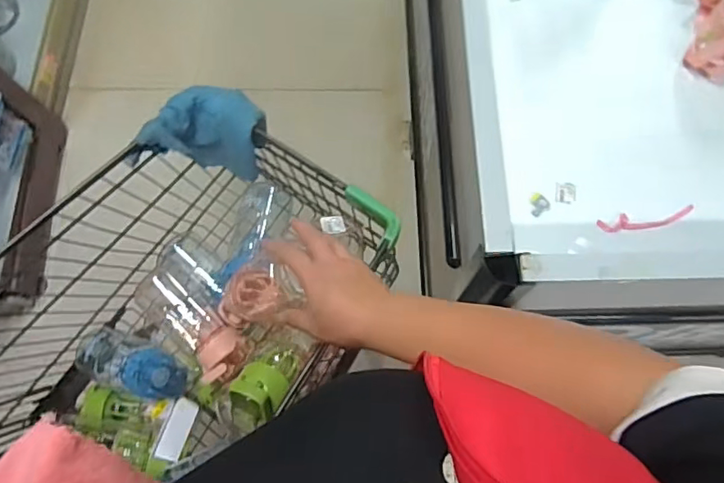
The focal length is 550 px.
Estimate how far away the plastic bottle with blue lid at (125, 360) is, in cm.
83.5
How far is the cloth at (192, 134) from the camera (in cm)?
74.1
